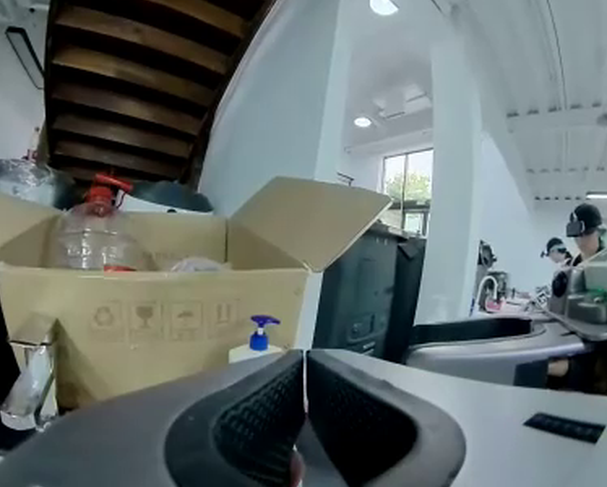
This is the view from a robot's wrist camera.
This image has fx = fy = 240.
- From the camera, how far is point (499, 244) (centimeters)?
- around 398.4 cm
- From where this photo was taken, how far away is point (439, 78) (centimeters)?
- around 123.9 cm
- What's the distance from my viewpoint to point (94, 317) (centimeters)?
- around 27.8 cm
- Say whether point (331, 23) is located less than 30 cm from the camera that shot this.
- no
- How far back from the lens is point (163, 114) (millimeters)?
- around 1533 mm
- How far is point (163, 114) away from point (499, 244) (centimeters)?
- around 547.9 cm
